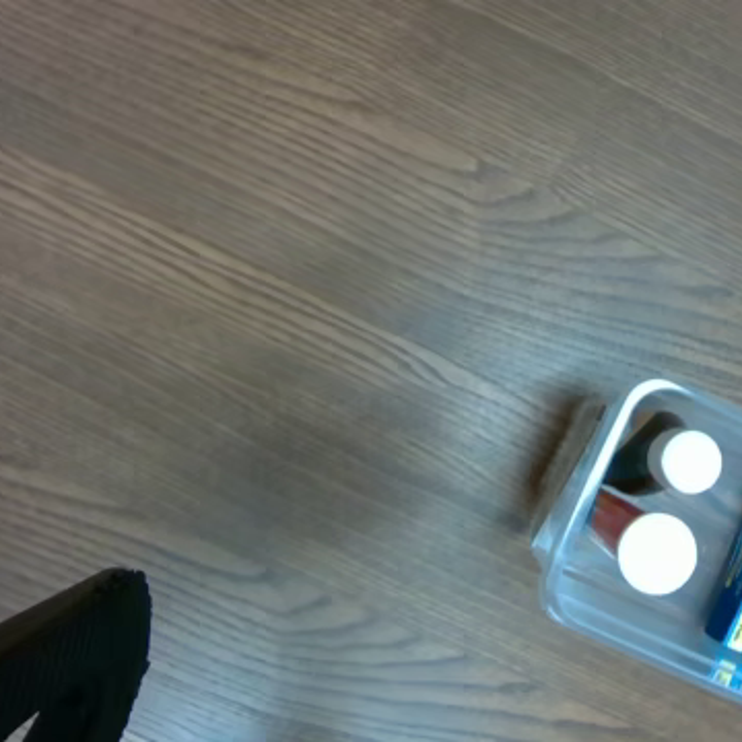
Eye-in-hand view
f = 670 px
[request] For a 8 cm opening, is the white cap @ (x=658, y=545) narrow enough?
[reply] Yes
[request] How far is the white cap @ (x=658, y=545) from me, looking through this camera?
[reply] Around 28.3 cm
